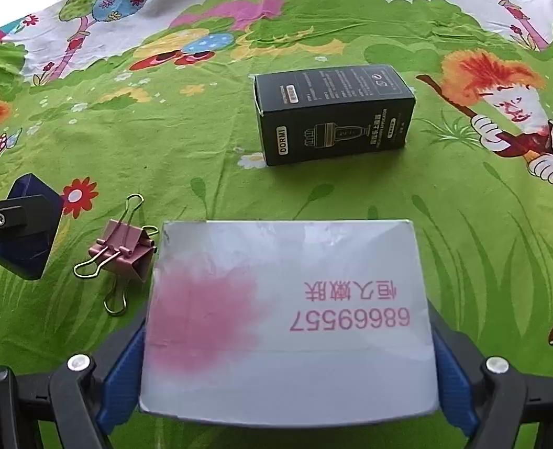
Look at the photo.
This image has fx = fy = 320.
Query: In the actual world, the white box located at x=288, y=319 is how far from the black box located at x=333, y=112? Answer in a sentence.
Result: Measured point to point, the white box located at x=288, y=319 and the black box located at x=333, y=112 are 10.7cm apart.
Query: Depth estimate for the black box located at x=333, y=112, please. Answer in a sentence.
Result: The black box located at x=333, y=112 appears at a camera distance of 15.1cm.
Query: Kindly provide the distance between the point at x=159, y=60 and the point at x=514, y=247. Answer in a sentence.
Result: A string stretched from the point at x=159, y=60 to the point at x=514, y=247 would measure 33.6cm.
Query: the white box located at x=288, y=319 further than 5cm from cam
Result: yep
